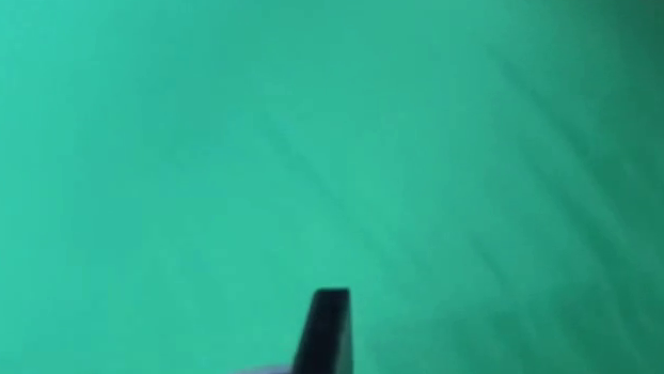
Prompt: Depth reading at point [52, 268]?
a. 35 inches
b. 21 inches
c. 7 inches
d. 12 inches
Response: b. 21 inches

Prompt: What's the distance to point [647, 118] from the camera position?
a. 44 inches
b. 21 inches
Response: b. 21 inches

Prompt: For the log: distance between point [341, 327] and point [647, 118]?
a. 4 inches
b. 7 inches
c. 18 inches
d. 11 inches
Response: c. 18 inches

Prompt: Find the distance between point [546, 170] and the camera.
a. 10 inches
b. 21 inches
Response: b. 21 inches

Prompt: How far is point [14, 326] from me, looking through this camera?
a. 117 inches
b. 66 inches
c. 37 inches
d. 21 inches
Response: d. 21 inches

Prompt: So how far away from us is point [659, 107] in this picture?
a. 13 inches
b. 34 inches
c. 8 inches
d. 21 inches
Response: d. 21 inches

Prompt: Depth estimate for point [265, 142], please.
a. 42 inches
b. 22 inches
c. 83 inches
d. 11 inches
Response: b. 22 inches

